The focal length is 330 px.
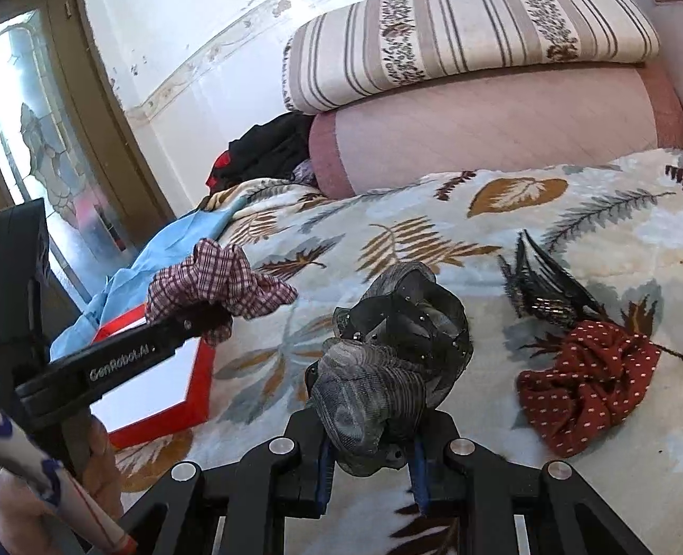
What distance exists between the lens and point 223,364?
31.3 cm

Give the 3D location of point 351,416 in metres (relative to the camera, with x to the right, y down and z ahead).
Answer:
(0.002, 0.035, 0.078)

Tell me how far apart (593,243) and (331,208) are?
438 mm

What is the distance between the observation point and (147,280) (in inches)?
24.59

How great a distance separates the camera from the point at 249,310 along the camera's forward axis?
0.637 ft

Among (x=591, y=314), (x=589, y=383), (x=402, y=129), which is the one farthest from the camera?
(x=402, y=129)

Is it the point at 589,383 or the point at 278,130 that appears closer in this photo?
the point at 589,383

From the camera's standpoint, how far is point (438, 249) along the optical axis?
0.337 m

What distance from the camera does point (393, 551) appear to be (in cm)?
12.0

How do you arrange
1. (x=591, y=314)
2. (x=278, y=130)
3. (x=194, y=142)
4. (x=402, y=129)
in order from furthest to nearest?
(x=194, y=142) > (x=278, y=130) > (x=402, y=129) > (x=591, y=314)

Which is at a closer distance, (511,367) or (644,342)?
(644,342)

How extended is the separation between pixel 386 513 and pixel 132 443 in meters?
0.260

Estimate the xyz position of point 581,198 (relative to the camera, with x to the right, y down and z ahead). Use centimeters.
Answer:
(29.6, -10.6, 31.5)

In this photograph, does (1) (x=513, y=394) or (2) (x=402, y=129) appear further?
(2) (x=402, y=129)

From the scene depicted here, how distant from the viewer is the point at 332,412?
0.266 ft

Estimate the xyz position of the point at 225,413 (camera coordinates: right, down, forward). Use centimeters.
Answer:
(-10.3, 11.7, 25.3)

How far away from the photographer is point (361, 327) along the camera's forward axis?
123 millimetres

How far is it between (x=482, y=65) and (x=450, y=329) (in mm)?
515

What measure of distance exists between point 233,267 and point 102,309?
0.574m

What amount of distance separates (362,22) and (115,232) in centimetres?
113.9

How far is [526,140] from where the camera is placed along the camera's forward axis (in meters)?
0.457

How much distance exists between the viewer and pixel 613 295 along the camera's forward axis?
19.2 centimetres

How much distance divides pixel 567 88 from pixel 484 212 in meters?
0.322
